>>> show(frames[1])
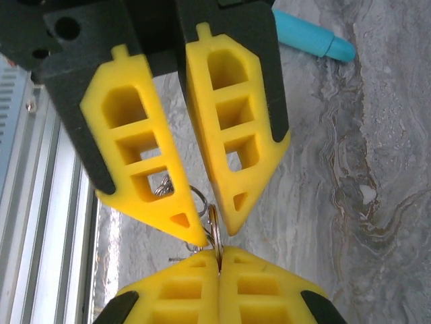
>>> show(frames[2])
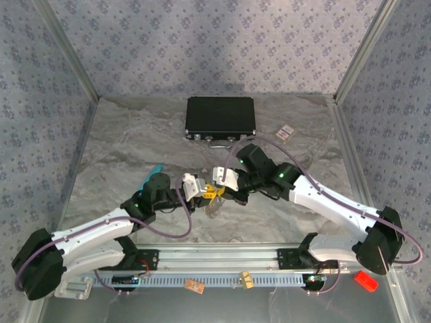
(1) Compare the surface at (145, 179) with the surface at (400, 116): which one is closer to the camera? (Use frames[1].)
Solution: The surface at (145, 179).
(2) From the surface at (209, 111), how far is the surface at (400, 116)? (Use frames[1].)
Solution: ~13.5 inches.
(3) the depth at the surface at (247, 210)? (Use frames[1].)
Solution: ~3.4 inches.
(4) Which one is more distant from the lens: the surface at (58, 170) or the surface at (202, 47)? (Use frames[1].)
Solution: The surface at (58, 170).
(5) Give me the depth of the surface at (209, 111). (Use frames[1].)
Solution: ~2.9 inches.
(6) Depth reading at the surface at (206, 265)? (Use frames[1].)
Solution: ~3.1 inches.
